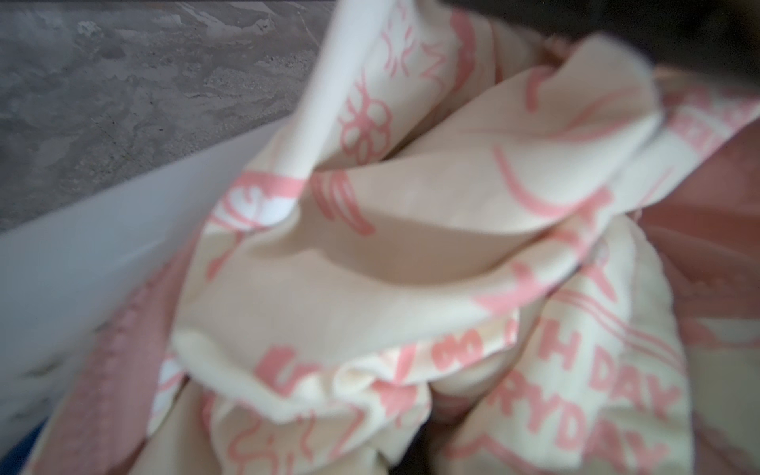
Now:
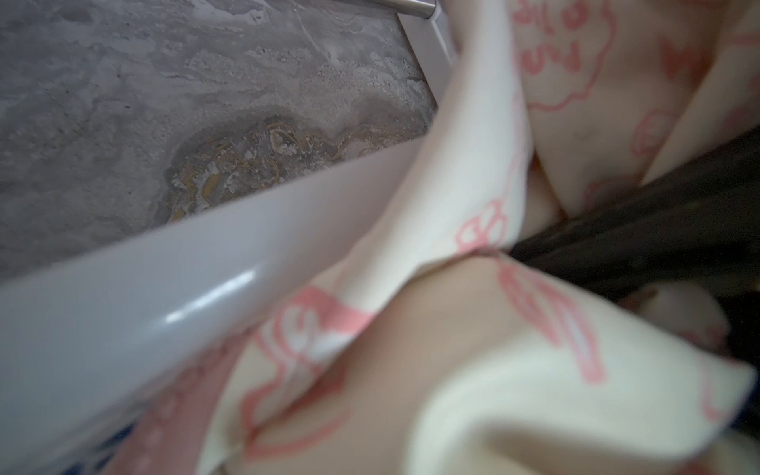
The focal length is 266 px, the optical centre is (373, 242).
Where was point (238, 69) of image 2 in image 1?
[249, 80]
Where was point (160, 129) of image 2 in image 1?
[188, 146]
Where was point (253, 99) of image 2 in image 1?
[265, 107]
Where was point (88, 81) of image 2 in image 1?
[128, 111]
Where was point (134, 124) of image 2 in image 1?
[167, 144]
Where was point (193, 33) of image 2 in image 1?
[208, 53]
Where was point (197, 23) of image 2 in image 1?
[211, 42]
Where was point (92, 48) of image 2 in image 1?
[128, 81]
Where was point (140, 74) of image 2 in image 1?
[168, 98]
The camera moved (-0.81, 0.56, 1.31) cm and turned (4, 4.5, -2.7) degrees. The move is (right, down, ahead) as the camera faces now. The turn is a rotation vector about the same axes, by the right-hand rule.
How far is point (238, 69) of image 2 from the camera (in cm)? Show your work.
In image 1: (249, 80)
Lens distortion: small, but non-square pixels can throw off triangulation
Estimated depth ≈ 14.4 cm
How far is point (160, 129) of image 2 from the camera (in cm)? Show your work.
In image 1: (188, 146)
Lens distortion: small
Without the rotation = (188, 146) rotated by (-4, -4.5, 2.7) degrees = (165, 152)
Shift in y = 152 − 129 = 23 px
Pixels from centre = 152 − 242 = -90 px
Depth = (focal length × move down − pixels from centre × move ahead) / shift = (266 × 0.56 − (-90) × 1.31) / 23 = (148.96 − (-117.9)) / 23 = 266.86 / 23 = 11.6 cm
